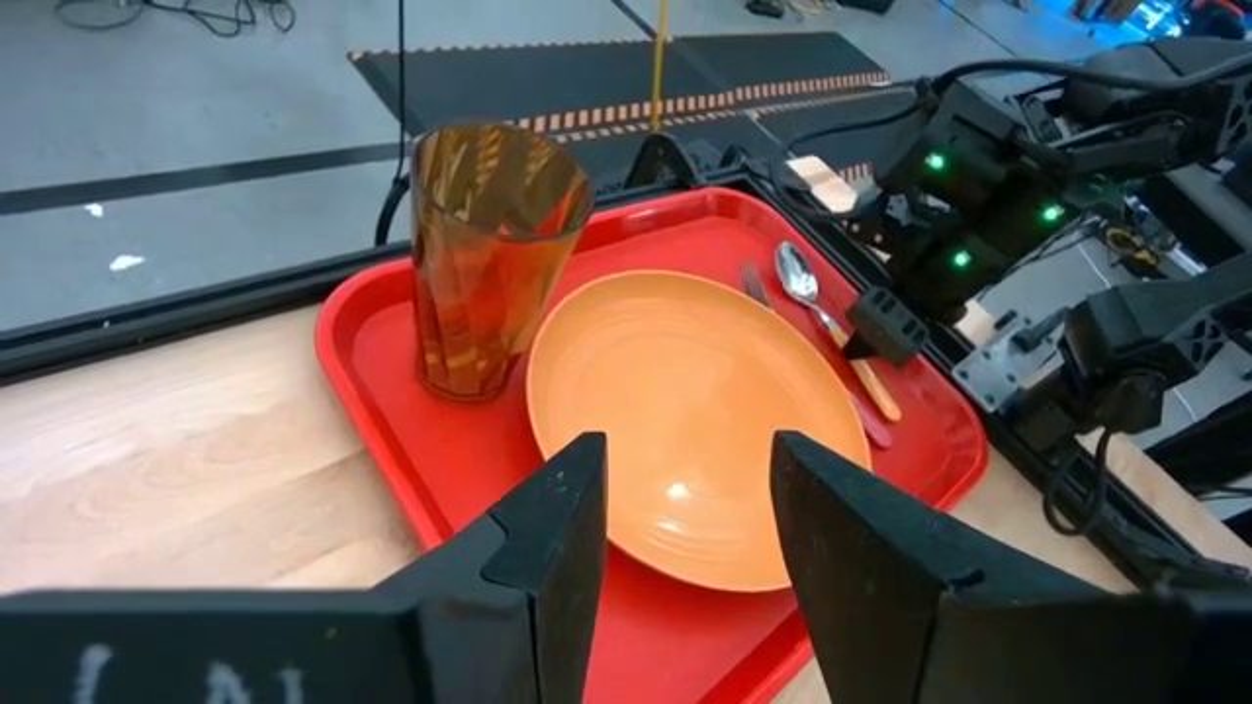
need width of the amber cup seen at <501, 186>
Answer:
79 millimeters
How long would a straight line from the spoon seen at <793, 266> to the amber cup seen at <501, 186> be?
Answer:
333 millimeters
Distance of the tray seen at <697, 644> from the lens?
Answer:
357 millimeters
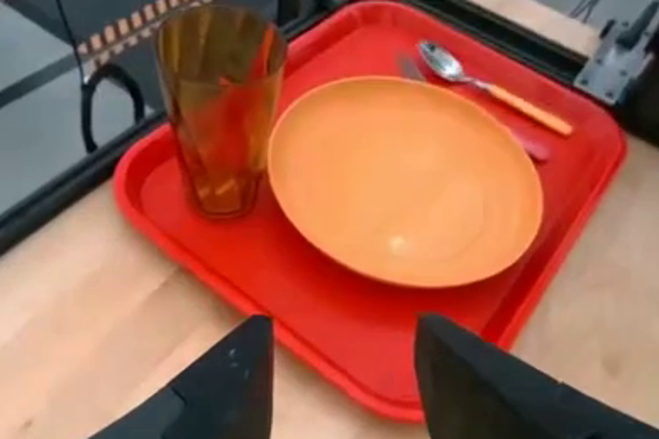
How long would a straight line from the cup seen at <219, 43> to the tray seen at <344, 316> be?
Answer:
227 millimeters
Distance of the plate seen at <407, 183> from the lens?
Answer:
517 millimeters
